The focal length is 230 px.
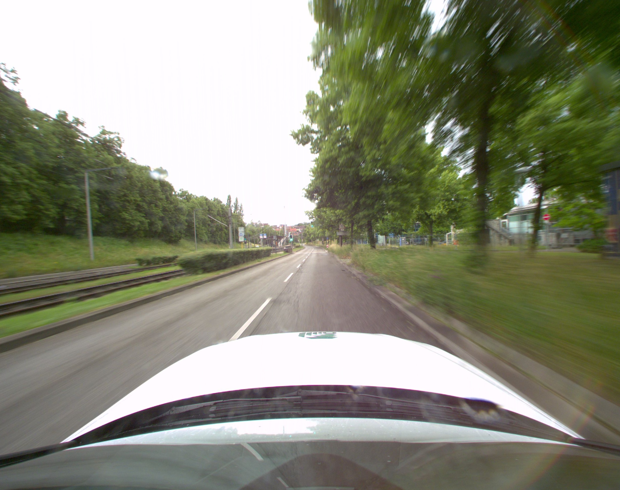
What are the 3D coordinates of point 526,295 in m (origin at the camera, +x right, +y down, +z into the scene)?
(2.47, 0.59, 2.70)

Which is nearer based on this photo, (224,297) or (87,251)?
(224,297)

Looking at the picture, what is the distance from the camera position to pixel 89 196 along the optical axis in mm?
29905

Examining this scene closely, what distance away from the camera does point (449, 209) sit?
26.8 m

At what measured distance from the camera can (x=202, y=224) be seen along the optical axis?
7076 centimetres

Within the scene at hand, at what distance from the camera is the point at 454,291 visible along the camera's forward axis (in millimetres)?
3704

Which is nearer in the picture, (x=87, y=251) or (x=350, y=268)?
(x=350, y=268)

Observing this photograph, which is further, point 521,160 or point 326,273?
point 326,273

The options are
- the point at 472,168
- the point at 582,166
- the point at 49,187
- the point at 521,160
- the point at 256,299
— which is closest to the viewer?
the point at 521,160

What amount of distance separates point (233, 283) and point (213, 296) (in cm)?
235

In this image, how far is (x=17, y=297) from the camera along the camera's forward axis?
8242 millimetres

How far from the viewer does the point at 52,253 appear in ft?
77.4

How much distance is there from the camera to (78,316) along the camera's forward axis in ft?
15.7

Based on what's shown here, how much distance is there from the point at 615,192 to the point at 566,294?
1160cm

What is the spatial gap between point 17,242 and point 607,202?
4252 centimetres

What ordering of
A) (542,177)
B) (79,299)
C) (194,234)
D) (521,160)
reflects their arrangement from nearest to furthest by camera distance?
(521,160) → (79,299) → (542,177) → (194,234)

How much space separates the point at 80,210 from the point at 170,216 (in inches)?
840

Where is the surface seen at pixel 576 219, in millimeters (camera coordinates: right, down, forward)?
(21406, -1947, 18952)

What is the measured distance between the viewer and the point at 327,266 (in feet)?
54.0

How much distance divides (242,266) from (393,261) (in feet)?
38.1

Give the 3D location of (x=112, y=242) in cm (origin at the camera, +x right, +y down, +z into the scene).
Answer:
(-2950, -16, 3390)

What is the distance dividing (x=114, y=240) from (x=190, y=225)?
86.7 ft

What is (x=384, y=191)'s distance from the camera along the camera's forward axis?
38.2 ft
